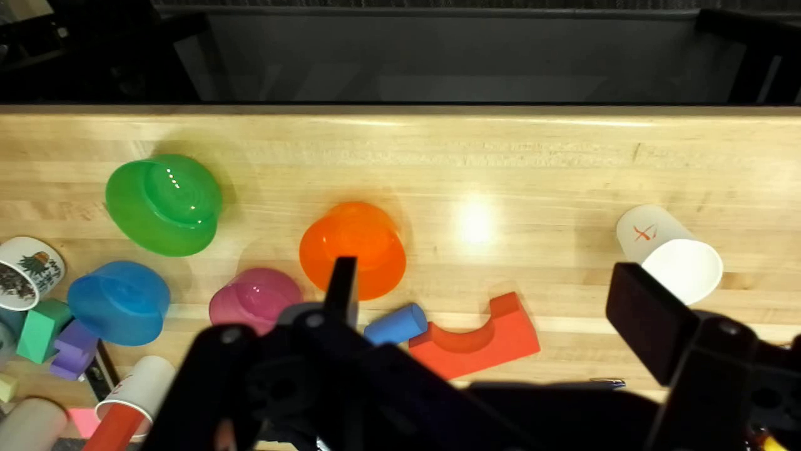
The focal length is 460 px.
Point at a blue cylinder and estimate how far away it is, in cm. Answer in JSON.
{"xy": [404, 323], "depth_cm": 56.6}
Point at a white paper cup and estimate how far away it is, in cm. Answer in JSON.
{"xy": [683, 262], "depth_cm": 42.6}
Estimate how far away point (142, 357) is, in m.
0.682
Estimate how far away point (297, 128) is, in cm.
47.7
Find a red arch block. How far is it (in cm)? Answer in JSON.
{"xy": [454, 354], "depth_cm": 58.2}
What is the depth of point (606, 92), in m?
1.384
